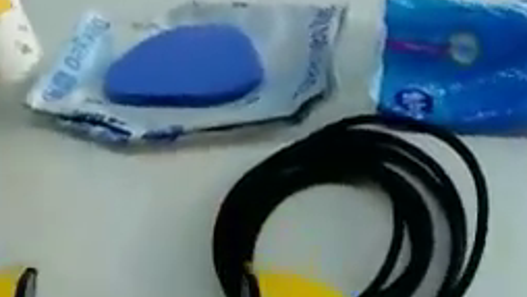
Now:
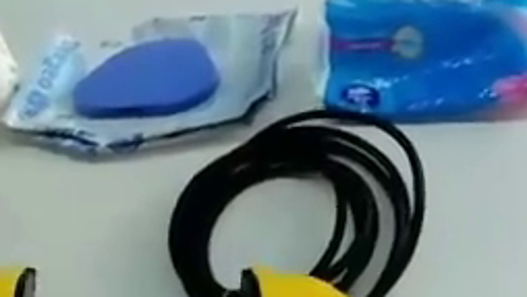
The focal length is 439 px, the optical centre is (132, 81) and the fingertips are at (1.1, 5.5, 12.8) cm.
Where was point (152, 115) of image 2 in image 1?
[191, 105]
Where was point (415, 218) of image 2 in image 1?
[478, 237]
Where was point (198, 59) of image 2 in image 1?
[241, 48]
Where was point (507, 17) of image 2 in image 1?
out of view
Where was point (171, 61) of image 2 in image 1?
[211, 49]
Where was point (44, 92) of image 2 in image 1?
[72, 73]
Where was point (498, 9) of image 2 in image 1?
out of view
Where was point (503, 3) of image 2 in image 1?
out of view
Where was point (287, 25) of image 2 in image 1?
[338, 20]
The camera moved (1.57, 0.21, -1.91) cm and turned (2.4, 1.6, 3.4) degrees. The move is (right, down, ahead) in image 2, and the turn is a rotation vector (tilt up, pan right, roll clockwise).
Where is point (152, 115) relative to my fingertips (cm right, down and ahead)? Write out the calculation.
In image 1: (191, 105)
Lens distortion: small
Without the rotation = (191, 105) rotated by (-2.4, -1.6, -3.4) degrees = (181, 120)
Disparity in x = 181 - 152 = 29 px
Pixels from centre = 181 - 132 = 49 px
Depth = (focal length · move right - pixels from centre · move ahead) / disparity = (439 · 1.57 - 49 · (-1.91)) / 29 = (689.23 - (-93.59)) / 29 = 782.82 / 29 = 27.0 cm
Right of the camera = (x - centre x) · depth / focal length = (152 - 132) · 27.0 / 439 = 1.2 cm
Down from the camera = (y - centre y) · depth / focal length = (115 - 81) · 27.0 / 439 = 2.1 cm
From the fingertips = (right, down, depth) - fingertips = (1.2, 2.1, 27.0) - (1.1, 5.5, 12.8) = (0.1, -3.4, 14.2) cm
Between the fingers? no
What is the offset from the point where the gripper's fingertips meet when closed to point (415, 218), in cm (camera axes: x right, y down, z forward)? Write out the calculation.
In image 1: (478, 237)
Lens distortion: too large to triangulate
Estimated depth ≈ 12.4 cm
Right of the camera ≈ 9.9 cm
Down from the camera ≈ 4.8 cm
From the fingertips = (right, down, depth) - fingertips = (9.9, 4.8, 12.4) - (1.1, 5.5, 12.8) = (8.8, -0.7, -0.4) cm
Between the fingers? no
